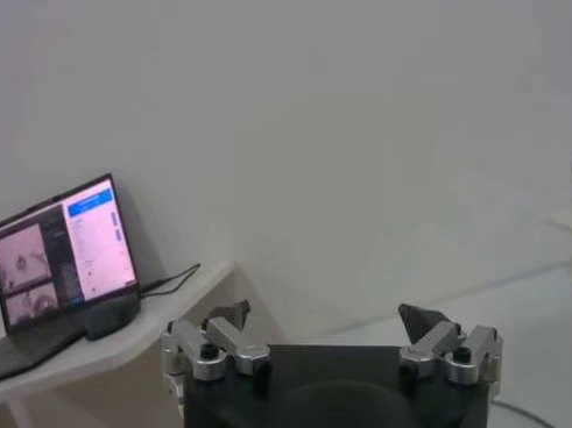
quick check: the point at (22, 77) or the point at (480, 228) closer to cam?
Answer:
the point at (480, 228)
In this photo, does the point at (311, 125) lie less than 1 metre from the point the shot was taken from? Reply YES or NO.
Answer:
YES
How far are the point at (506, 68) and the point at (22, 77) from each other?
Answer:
0.886 metres
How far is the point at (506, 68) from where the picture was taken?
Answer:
0.585 metres
